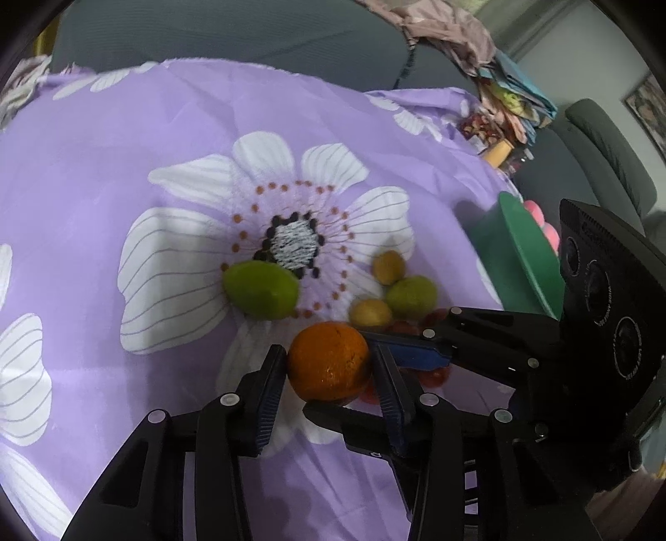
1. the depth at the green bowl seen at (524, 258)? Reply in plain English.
19.5 centimeters, roughly.
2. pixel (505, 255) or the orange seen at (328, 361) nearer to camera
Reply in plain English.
The orange seen at (328, 361).
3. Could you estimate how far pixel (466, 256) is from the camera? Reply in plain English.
Depth: 23.5 centimeters.
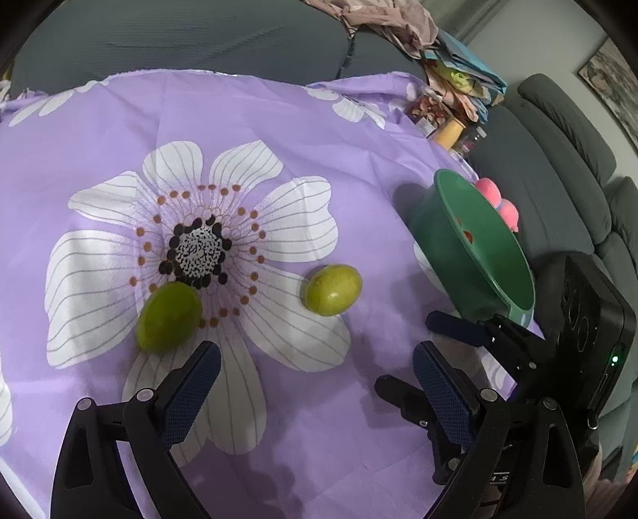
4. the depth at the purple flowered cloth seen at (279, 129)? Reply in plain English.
27.8 centimeters, roughly.
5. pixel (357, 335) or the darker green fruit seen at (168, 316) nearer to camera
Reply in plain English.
The darker green fruit seen at (168, 316).
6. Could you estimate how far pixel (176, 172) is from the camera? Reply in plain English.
Depth: 15.7 centimeters.
